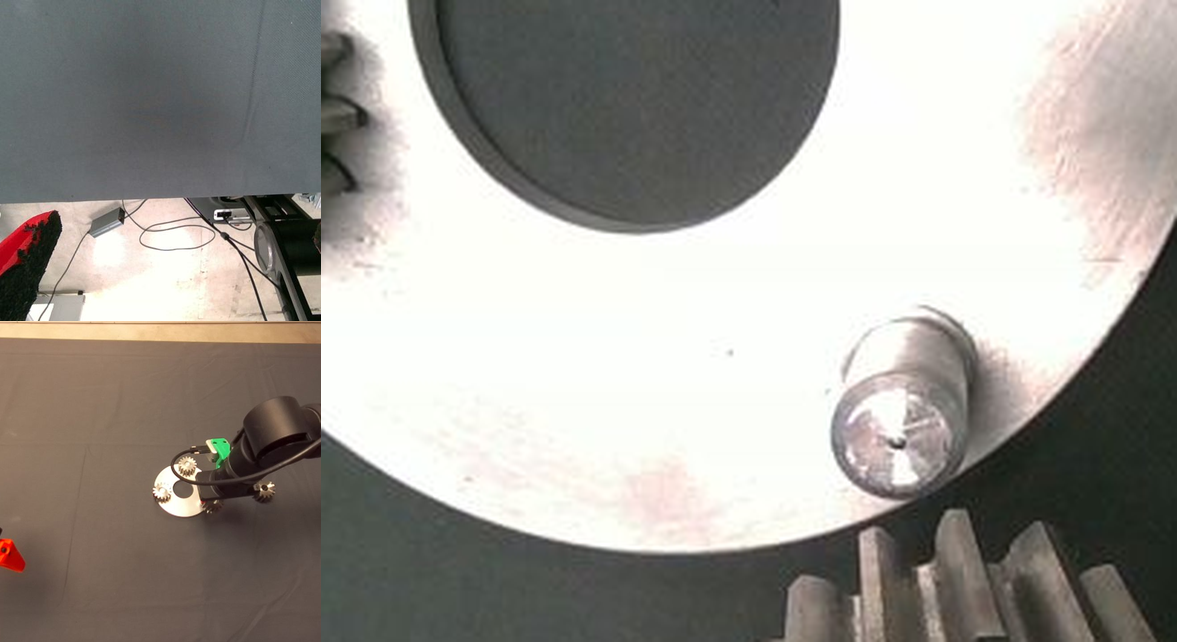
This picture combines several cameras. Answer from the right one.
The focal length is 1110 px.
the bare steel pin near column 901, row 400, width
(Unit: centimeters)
Approximately 1.4 centimeters
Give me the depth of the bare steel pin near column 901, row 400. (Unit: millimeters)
Approximately 114 millimeters
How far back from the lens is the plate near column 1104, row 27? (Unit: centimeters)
Approximately 12.5 centimeters
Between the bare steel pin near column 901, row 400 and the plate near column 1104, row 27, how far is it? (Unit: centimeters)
Approximately 4.9 centimeters
